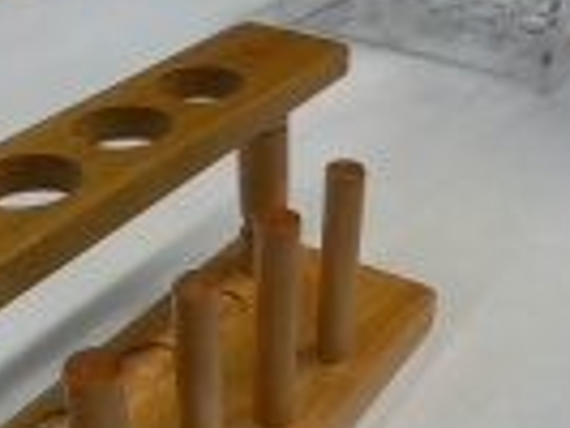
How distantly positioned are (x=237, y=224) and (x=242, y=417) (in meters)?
0.12

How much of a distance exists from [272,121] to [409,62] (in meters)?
0.26

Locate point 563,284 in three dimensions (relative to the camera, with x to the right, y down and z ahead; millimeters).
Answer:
(92, 24, 305)

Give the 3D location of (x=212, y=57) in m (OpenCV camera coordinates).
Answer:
(-0.019, -0.040, 0.244)

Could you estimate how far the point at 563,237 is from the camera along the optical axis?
0.33m

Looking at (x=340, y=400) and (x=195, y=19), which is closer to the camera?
(x=340, y=400)

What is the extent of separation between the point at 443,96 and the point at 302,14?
118 mm

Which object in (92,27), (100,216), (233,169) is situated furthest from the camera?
(92,27)

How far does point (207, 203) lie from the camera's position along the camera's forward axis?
13.83 inches

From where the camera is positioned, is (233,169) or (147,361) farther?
(233,169)

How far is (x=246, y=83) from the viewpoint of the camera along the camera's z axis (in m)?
0.23

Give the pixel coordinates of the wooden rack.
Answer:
[105,139]

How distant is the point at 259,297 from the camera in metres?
0.21

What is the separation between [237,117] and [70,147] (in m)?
0.04

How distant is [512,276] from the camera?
0.31 m

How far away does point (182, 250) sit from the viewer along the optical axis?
0.32m

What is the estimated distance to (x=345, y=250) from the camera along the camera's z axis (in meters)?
0.23

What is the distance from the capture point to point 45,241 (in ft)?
0.56
